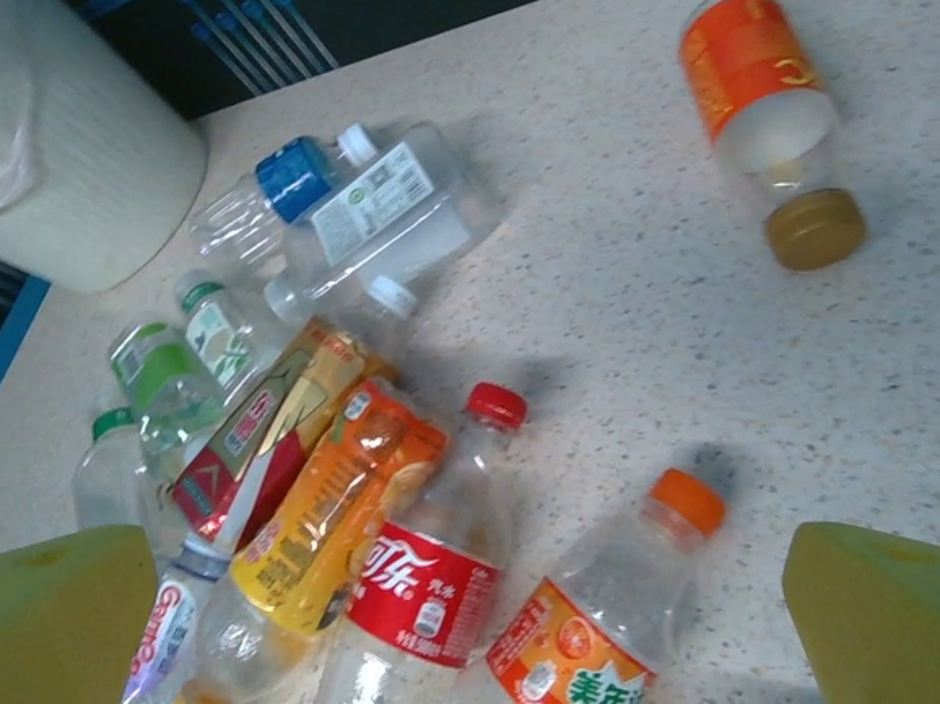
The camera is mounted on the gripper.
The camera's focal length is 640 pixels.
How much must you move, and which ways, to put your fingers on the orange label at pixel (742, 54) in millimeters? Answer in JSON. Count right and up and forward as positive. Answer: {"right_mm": 141, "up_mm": 52, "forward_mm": 278}
